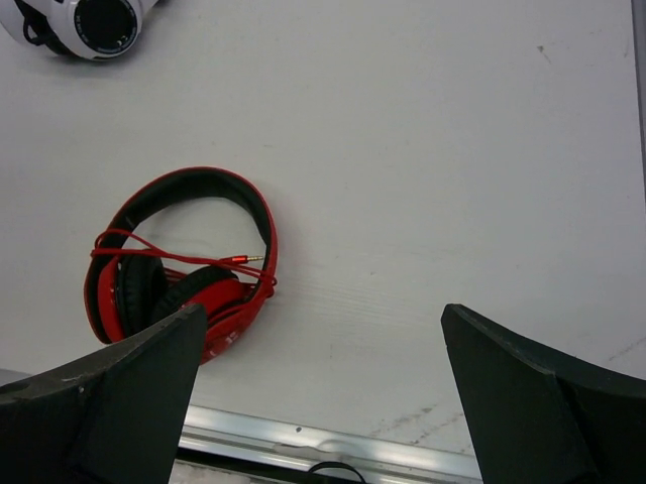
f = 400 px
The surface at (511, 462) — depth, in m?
0.095
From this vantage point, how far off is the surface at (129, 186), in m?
0.425
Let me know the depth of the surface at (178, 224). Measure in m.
0.410
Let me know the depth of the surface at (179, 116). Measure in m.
0.448
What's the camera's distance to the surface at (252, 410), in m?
0.356
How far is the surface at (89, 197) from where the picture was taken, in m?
0.423
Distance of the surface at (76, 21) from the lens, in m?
0.403
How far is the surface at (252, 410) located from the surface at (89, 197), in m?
0.284
